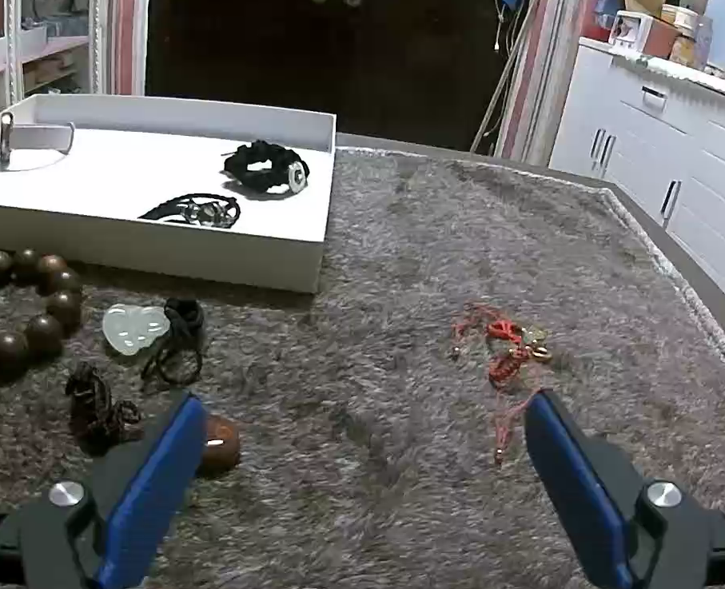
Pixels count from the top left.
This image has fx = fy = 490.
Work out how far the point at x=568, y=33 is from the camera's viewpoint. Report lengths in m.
1.379 metres
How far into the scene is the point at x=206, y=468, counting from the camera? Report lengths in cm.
16.9 centimetres
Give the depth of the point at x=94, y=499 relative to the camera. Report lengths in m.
0.071 metres
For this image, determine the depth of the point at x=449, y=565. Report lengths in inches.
6.0 inches
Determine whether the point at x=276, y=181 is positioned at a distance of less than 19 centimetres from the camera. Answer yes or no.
no
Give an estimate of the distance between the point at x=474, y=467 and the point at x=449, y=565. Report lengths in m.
0.047 metres
